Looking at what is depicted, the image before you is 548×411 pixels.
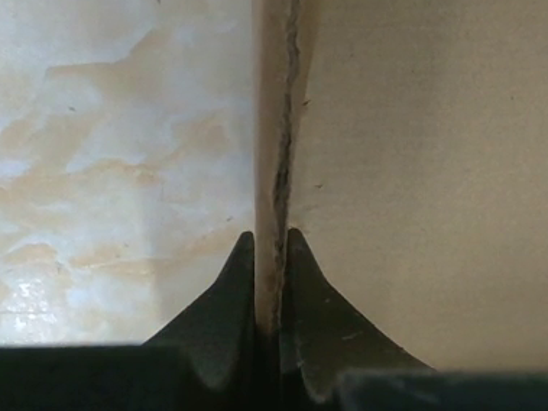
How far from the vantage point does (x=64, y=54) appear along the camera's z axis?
0.14 metres

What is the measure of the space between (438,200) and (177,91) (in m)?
0.07

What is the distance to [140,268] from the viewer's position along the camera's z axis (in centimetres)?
17.9

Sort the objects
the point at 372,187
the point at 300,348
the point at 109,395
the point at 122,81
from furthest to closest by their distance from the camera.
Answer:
the point at 372,187, the point at 122,81, the point at 300,348, the point at 109,395

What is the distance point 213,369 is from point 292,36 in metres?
0.09

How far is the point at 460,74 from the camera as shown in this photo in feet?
0.47

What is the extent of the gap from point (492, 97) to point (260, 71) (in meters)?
0.06

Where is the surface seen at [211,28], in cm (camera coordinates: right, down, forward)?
(-1.4, -3.9, 13.4)

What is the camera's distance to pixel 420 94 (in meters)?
0.15

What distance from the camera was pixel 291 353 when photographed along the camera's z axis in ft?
0.27

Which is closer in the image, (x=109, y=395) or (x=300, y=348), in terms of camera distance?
(x=109, y=395)

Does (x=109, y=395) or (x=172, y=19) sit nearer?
(x=109, y=395)

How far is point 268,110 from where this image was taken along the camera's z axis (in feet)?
0.48

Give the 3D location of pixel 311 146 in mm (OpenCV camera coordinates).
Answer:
(9, -15, 154)

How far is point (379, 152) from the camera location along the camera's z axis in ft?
0.52

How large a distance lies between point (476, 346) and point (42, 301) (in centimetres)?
13.8

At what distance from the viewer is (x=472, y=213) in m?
0.17

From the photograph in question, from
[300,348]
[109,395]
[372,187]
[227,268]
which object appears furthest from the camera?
[372,187]

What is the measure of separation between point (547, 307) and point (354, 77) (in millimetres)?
108

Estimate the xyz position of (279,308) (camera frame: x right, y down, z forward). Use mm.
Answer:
(1, 16, 97)

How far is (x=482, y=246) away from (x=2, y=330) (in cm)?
14.5

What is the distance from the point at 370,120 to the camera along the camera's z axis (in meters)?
0.15

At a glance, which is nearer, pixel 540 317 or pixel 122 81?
pixel 122 81
